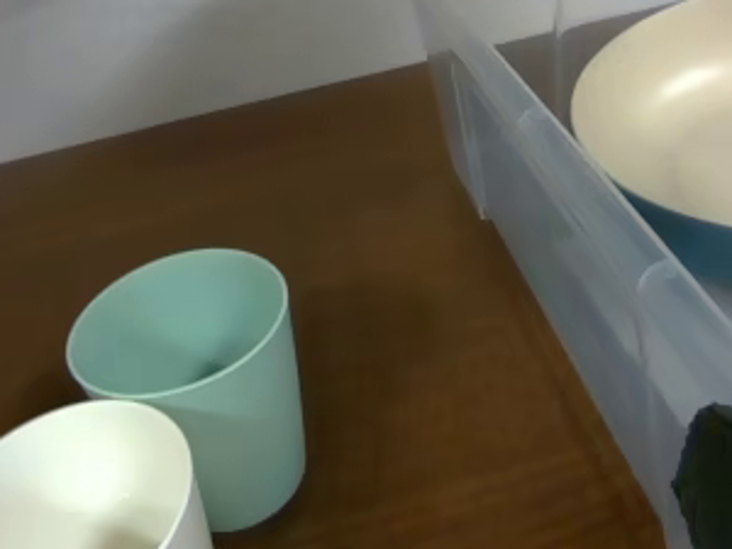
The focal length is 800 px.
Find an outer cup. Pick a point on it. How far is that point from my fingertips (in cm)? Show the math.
Where the fingertips would meet: at (303, 454), depth ≈ 9.5 cm
Outer cup: at (181, 333), depth ≈ 32.0 cm
Ahead = object depth - fingertip depth = 32.0 - 9.5 = 22.5 cm
Right of the fingertips ≈ -5.1 cm
Down from the fingertips ≈ 3.0 cm
Distance = √(ahead² + right² + down²) = √(22.5² + (-5.1)² + 3.0²) = 23.3 cm
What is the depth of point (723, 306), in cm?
33.3
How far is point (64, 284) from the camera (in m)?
0.47
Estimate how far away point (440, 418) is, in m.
0.32
